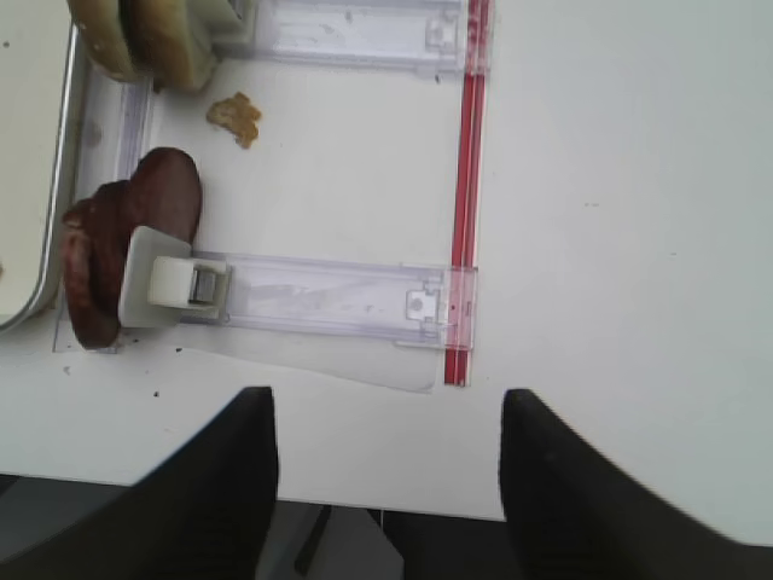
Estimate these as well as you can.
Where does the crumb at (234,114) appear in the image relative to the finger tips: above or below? Above.
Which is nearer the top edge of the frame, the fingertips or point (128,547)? The fingertips.
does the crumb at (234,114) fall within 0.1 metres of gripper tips No.
